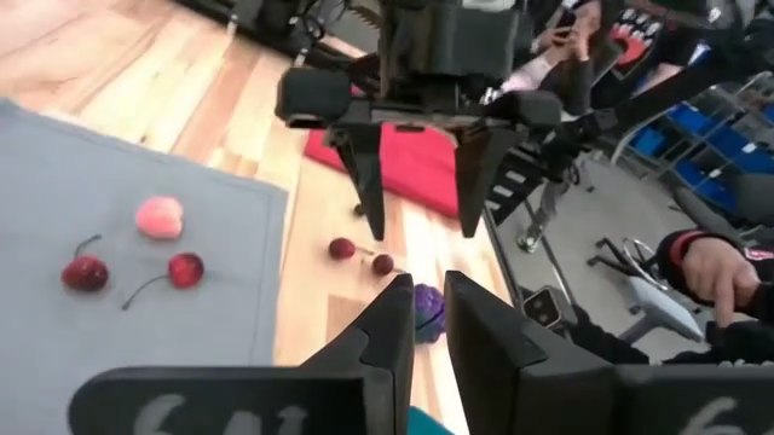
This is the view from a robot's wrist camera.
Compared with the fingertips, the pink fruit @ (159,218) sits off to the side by 18 centimeters left.
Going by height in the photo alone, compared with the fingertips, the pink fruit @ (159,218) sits higher.
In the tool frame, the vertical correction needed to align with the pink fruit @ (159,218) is 4 centimeters down.
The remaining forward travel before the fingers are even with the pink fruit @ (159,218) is 17 centimeters.
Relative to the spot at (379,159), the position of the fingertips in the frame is lower.
